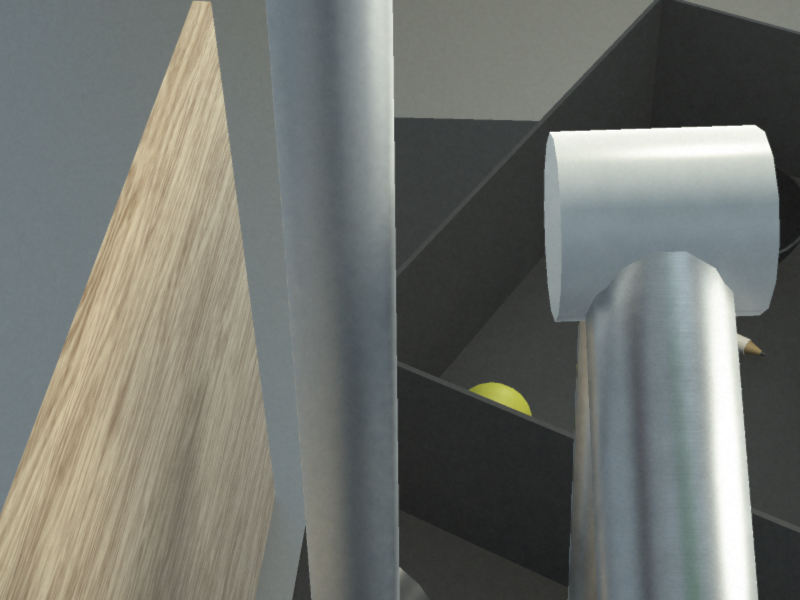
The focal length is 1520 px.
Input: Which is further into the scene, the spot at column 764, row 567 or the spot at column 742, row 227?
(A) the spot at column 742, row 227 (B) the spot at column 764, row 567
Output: B
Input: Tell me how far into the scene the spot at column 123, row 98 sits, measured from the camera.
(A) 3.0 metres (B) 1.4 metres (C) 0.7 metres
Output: A
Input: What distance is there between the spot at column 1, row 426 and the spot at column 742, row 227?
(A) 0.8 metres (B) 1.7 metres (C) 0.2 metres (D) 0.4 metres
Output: B
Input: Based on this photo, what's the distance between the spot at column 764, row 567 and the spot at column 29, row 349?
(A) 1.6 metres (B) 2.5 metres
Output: A
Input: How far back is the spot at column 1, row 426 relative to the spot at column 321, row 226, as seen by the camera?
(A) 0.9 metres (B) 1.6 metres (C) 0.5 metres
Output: B
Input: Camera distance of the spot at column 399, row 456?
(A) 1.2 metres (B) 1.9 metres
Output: A
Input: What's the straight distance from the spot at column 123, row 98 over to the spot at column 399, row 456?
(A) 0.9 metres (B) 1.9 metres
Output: B
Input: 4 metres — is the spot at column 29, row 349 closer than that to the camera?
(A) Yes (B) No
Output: A
